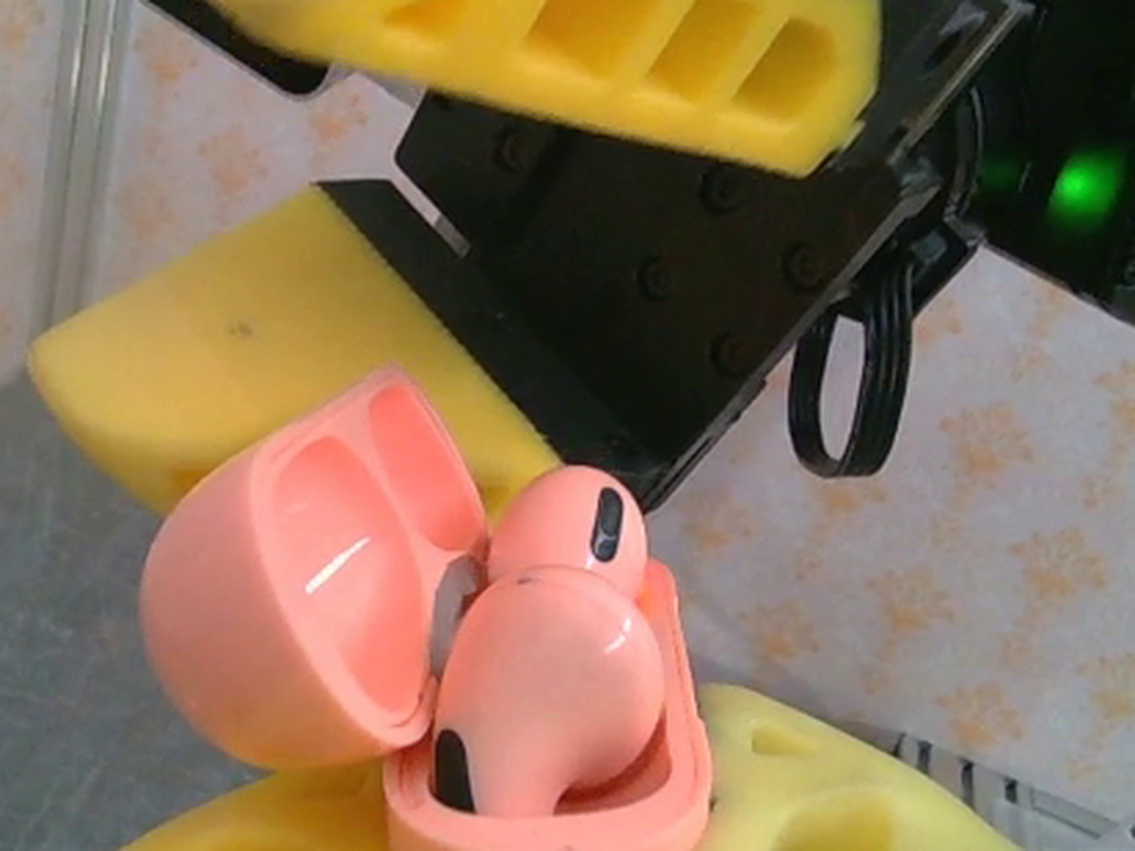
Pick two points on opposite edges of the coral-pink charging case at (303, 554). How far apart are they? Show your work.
Real span ≈ 2.1 cm
Endpoints: (243, 452), (414, 741)
Span in pixels = √((414 - 243)² + (741 - 452)²) = 336 px
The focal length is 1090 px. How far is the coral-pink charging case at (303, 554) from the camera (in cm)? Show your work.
Distance from the camera = focal length × real span / span in pixels = 1090 × 2.1 / 336 = 6.8 cm
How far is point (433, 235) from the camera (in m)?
0.165
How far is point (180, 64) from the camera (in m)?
0.809
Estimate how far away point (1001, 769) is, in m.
0.736
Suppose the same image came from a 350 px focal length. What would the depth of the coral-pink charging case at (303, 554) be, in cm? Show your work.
Distance from the camera = focal length × real span / span in pixels = 350 × 2.1 / 336 = 2.2 cm
